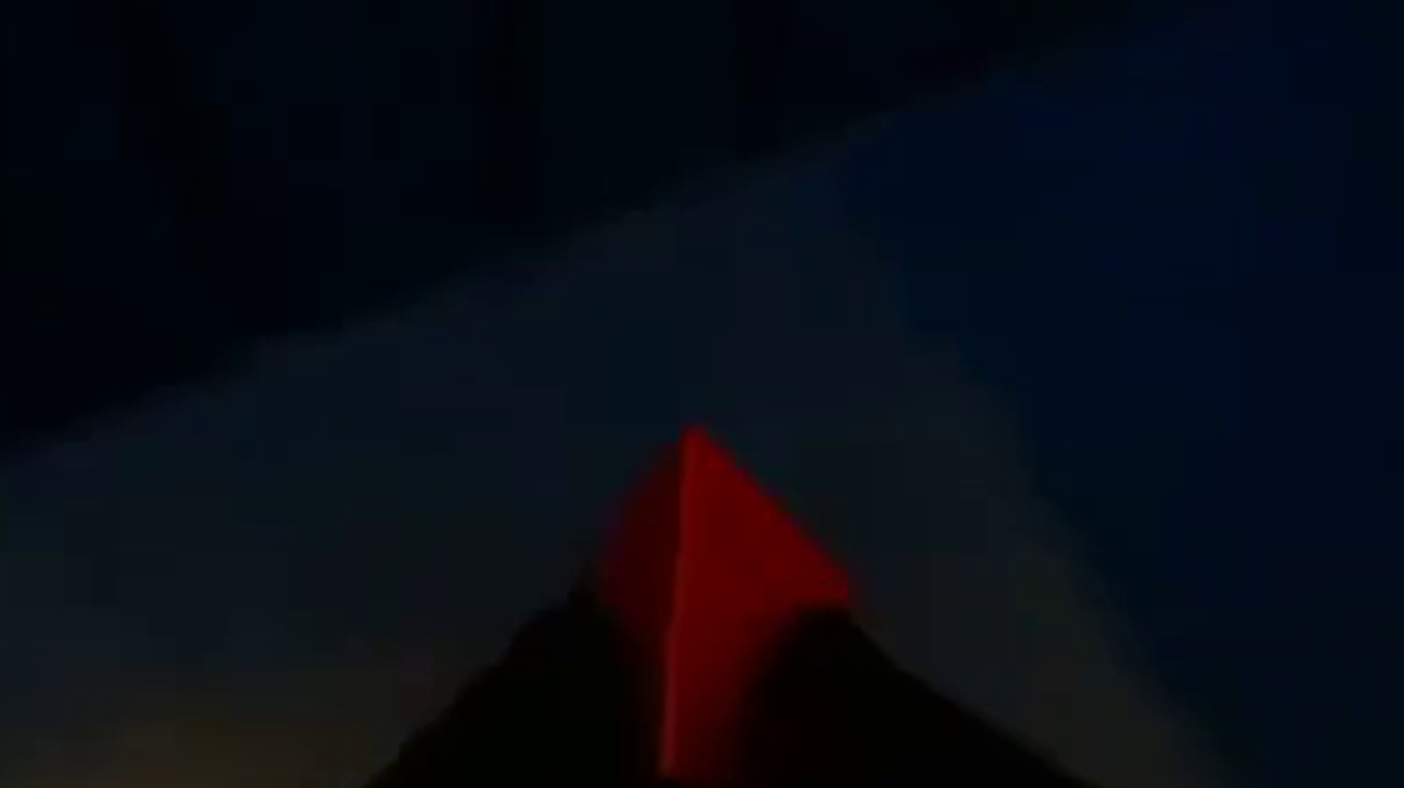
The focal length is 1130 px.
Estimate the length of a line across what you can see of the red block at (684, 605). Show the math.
Real size ≈ 1.9 cm
Opposite edges: (607, 552), (766, 661)
Apparent size = √((766 − 607)² + (661 − 552)²) = 193 px
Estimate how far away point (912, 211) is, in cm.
14.5
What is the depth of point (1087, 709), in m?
0.121
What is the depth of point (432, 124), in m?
0.114
